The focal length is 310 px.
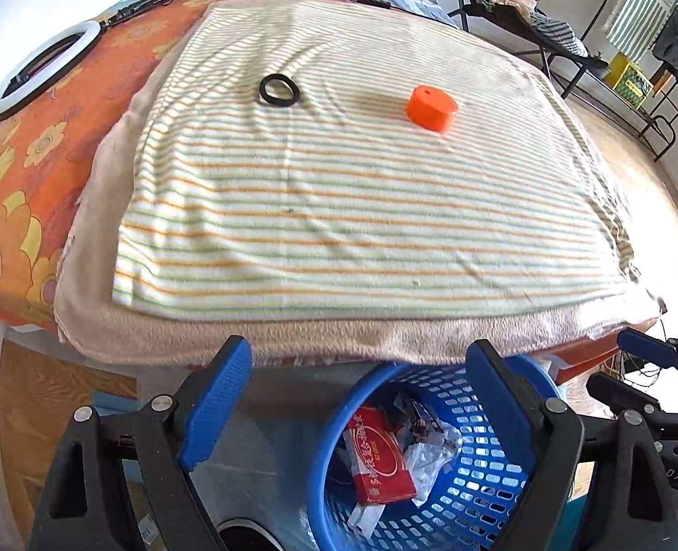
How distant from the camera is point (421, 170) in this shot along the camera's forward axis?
0.214 meters

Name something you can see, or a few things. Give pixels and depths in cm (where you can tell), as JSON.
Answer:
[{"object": "blue perforated basket", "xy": [454, 507], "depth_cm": 28.8}, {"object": "squat orange cap", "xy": [431, 108], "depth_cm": 22.3}, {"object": "orange flowered cover", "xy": [11, 184]}, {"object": "striped blanket", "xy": [354, 224], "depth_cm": 18.9}, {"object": "white ring light", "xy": [41, 72]}, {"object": "small black ring", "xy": [280, 90]}]

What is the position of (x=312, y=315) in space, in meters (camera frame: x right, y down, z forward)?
(-0.013, 0.020, 0.157)

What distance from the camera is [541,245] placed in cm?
21.5

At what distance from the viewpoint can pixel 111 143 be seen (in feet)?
0.585

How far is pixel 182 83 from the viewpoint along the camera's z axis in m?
0.216

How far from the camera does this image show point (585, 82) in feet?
4.300

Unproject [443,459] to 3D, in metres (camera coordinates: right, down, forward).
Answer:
(0.140, 0.258, 0.352)

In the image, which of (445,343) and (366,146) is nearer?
(445,343)

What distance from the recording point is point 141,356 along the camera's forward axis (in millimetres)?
141

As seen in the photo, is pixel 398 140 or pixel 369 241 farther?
pixel 398 140

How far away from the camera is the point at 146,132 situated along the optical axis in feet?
0.595

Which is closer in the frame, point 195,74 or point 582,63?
point 195,74

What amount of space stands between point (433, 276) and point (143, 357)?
17.9 cm

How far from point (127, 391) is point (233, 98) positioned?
1.476 ft

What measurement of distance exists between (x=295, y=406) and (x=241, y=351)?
34.3 cm

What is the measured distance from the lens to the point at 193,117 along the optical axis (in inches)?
7.82

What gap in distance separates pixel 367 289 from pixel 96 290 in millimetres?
165
